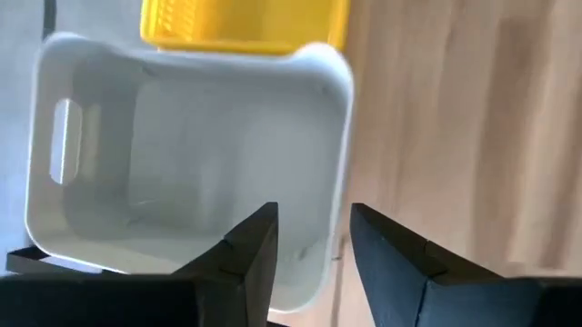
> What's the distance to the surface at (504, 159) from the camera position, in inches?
The depth is 10.5 in.
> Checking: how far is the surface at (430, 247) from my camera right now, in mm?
Estimated at 71 mm.
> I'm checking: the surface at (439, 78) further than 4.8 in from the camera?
yes
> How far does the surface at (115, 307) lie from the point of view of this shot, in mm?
34 mm.
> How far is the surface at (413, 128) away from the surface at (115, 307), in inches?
Roughly 11.3 in.
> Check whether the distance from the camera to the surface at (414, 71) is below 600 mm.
yes
